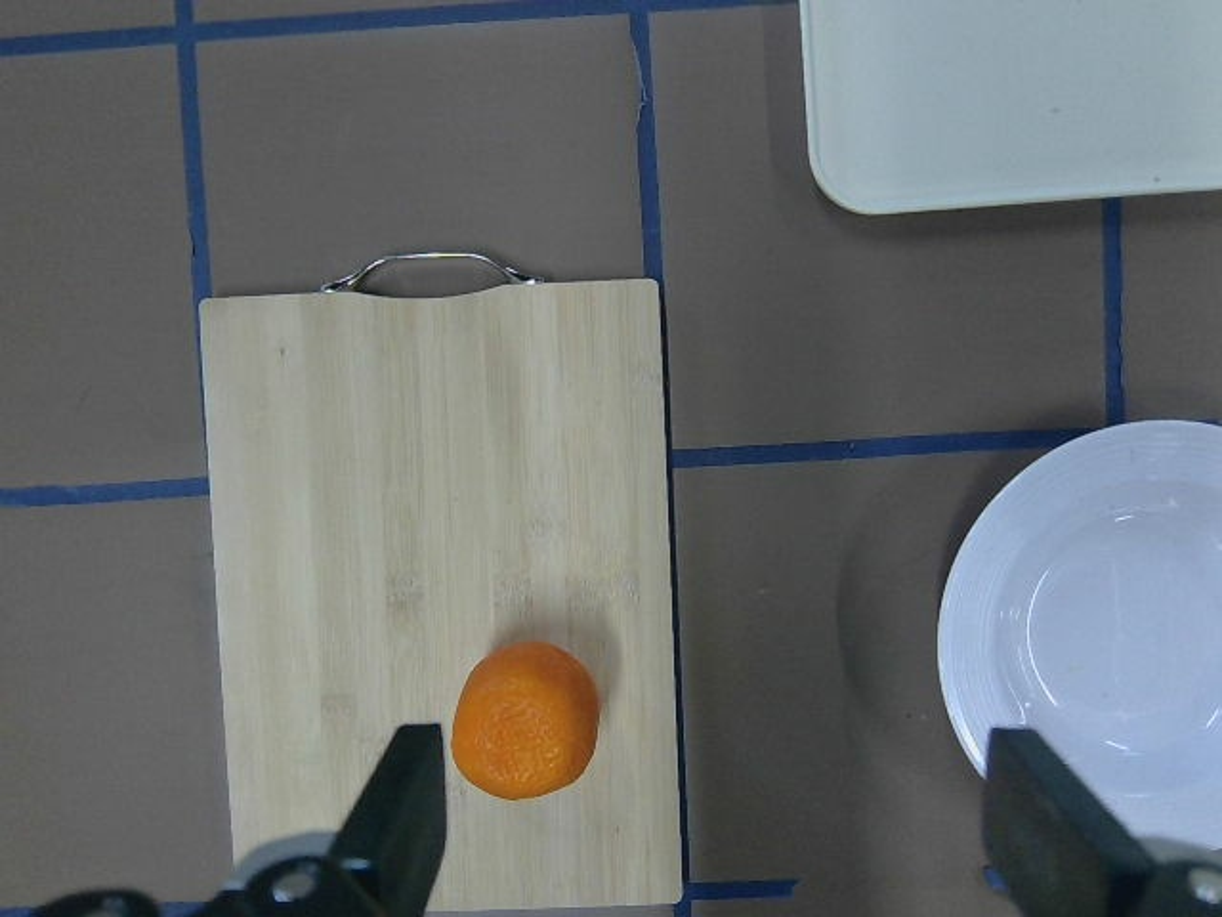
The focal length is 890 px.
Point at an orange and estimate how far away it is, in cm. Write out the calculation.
Pixel: (526, 717)
Opposite edges: (515, 799), (538, 640)
Apparent span = √((538 − 515)² + (799 − 640)²) = 161 px
True span ≈ 7.5 cm
Distance = focal length × true span ÷ apparent span = 890 × 7.5 ÷ 161 = 41.5 cm
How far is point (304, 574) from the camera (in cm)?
47.1
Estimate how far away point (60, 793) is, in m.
0.49
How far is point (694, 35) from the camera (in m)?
0.46
